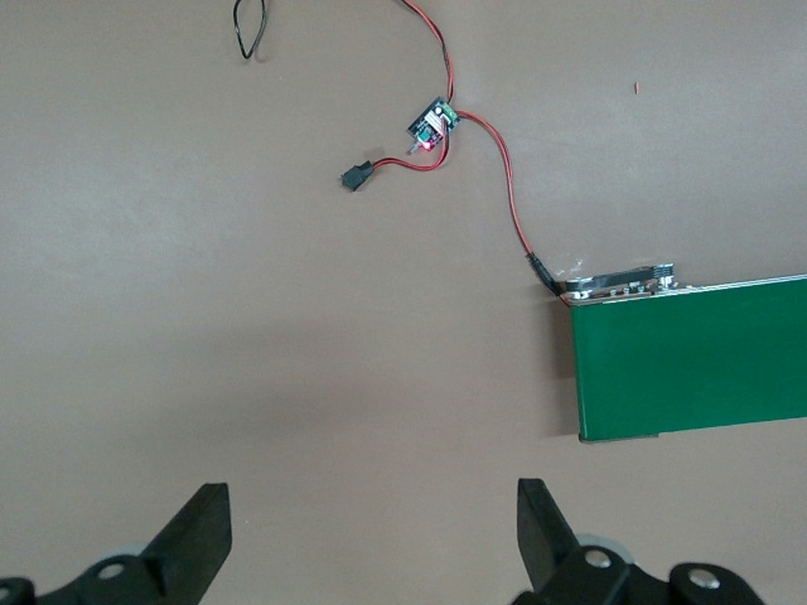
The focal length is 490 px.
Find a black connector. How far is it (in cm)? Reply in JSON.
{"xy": [357, 175], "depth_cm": 54.7}
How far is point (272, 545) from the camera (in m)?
0.636
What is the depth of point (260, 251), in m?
0.576
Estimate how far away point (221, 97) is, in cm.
55.0
